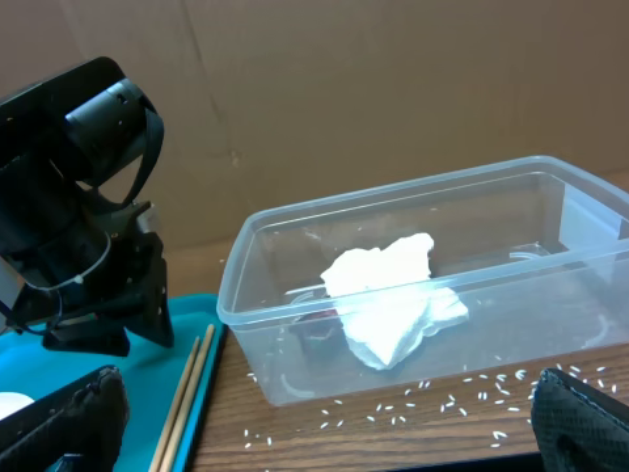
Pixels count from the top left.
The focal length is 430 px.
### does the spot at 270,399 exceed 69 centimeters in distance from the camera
no

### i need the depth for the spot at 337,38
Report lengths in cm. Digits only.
52.8

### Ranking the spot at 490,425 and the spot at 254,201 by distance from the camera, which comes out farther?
spot at 254,201

